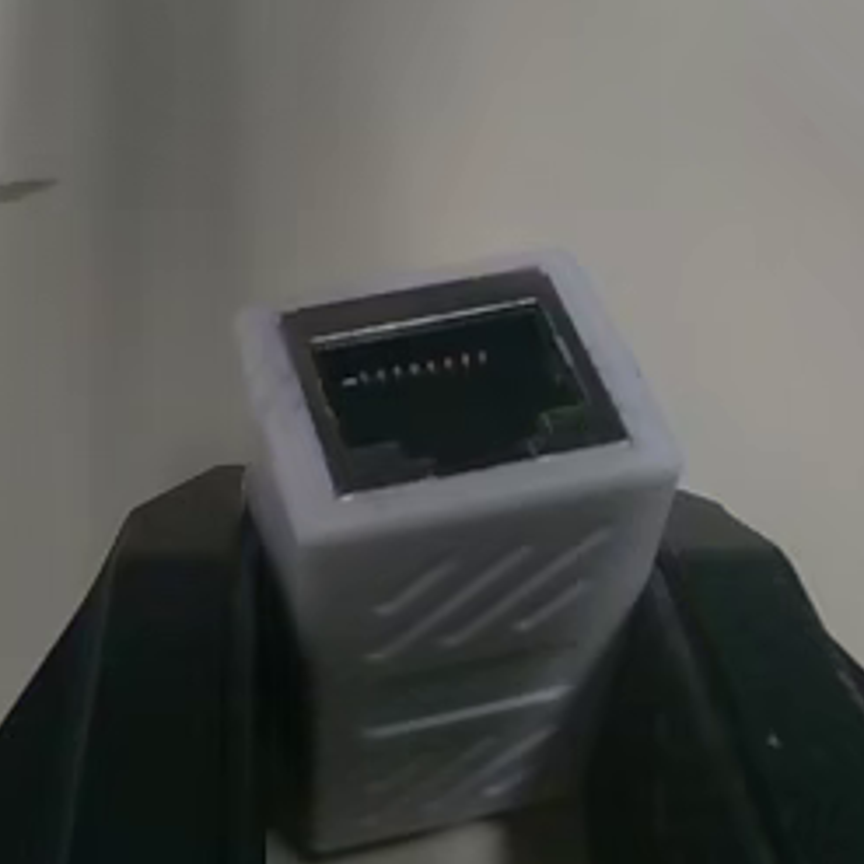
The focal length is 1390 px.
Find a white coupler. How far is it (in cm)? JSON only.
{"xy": [445, 536], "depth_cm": 7.1}
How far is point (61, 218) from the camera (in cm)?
12.7
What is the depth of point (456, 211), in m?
0.13
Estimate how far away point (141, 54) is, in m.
0.14
